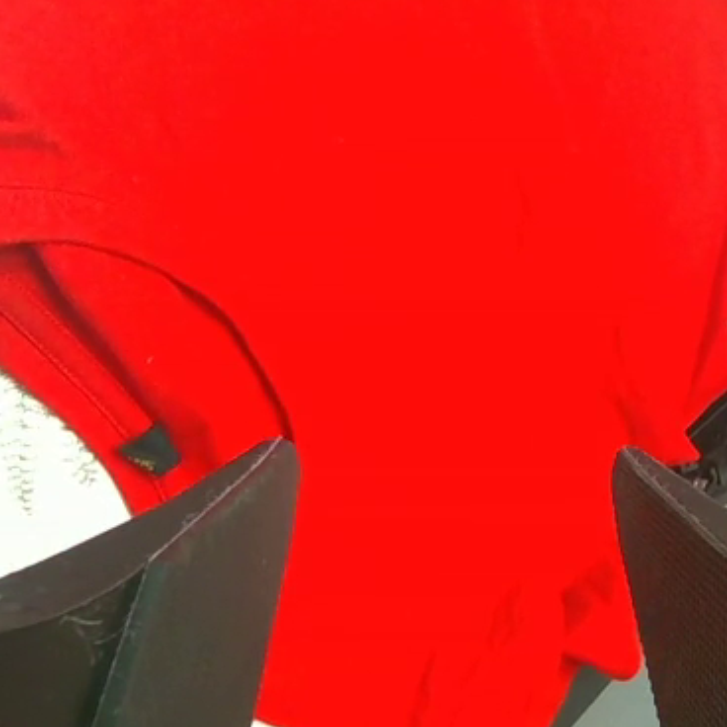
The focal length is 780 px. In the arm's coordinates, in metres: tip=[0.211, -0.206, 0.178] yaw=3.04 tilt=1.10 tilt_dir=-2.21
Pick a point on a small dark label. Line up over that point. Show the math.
Small dark label: at (151, 451)
Where the gripper would land: (122, 413)
Offset right in the picture: about 0.009 m
Offset up in the picture: about -0.014 m
Picture right, in the arm's axes = (cos(yaw), sin(yaw)) = (cos(3.04), sin(3.04)) = (-0.995, 0.101)
Picture up, in the arm's axes = (-sin(yaw), cos(yaw)) = (-0.101, -0.995)
Move = offset right * picture right + offset up * picture up = 0.009 * (-0.995, 0.101) + (-0.014) * (-0.101, -0.995) = (-0.008, 0.015) m
Goal = tip + move = (0.211, -0.206) + (-0.008, 0.015) = (0.203, -0.191) m
Length of the move = sqrt((-0.008)^2 + 0.015^2) = 0.017 m
Lined up before moving (within 0.02 m)? 0.017 < 0.02, so yes
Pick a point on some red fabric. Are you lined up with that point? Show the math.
Red fabric: at (405, 178)
Where the gripper would land: (122, 413)
Offset right in the picture: about 0.122 m
Offset up in the picture: about 0.098 m
Picture right, in the arm's axes = (cos(yaw), sin(yaw)) = (cos(3.04), sin(3.04)) = (-0.995, 0.101)
Picture up, in the arm's axes = (-sin(yaw), cos(yaw)) = (-0.101, -0.995)
Move = offset right * picture right + offset up * picture up = 0.122 * (-0.995, 0.101) + 0.098 * (-0.101, -0.995) = (-0.131, -0.085) m
Goal = tip + move = (0.211, -0.206) + (-0.131, -0.085) = (0.080, -0.291) m
Length of the move = sqrt((-0.131)^2 + (-0.085)^2) = 0.156 m
Lined up (within 0.02 m)? 0.156 >= 0.02, so no
